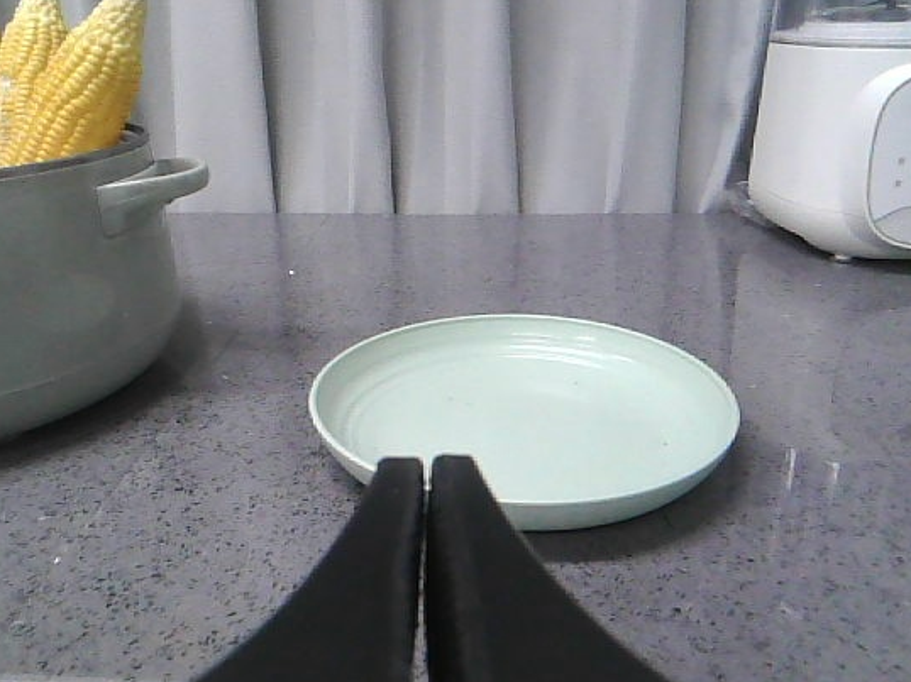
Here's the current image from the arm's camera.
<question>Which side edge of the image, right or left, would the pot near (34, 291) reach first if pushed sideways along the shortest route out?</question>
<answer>left</answer>
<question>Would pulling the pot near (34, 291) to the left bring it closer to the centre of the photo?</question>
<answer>no</answer>
